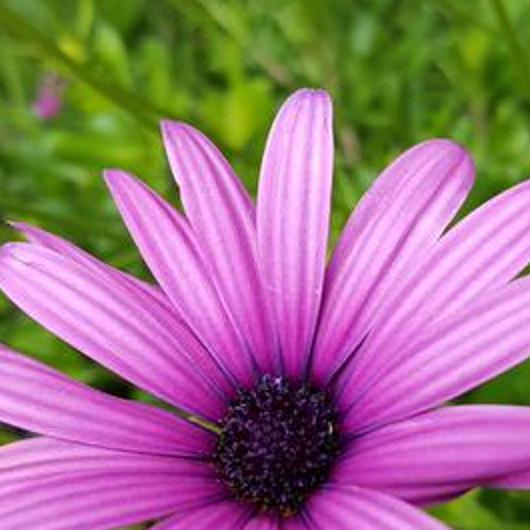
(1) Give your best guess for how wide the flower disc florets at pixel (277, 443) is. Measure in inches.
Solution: roughly 0.5 in
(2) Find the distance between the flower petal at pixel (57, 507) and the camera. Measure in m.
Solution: I'd estimate 0.178 m.
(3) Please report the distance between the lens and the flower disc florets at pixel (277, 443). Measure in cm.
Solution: 19.6 cm or so.
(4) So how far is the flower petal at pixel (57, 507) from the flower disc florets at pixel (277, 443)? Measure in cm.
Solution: I'd say 2.8 cm.
